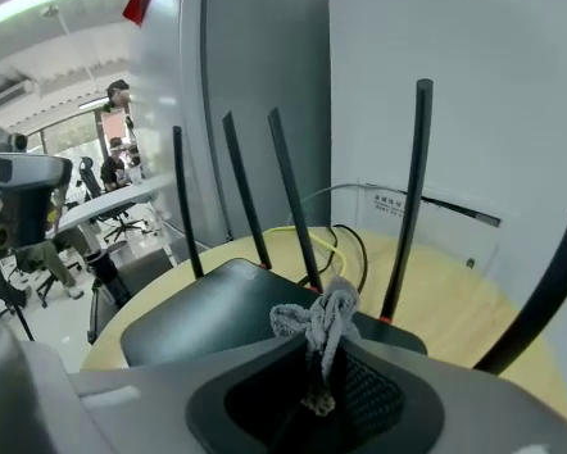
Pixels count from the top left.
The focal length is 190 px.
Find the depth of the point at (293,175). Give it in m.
0.181m

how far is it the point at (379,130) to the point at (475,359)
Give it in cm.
41.0cm

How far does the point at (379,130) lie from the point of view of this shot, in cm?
34.2cm

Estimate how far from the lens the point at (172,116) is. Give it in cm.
35.3cm

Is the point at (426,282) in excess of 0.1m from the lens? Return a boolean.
True

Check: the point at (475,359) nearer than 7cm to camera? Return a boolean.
False

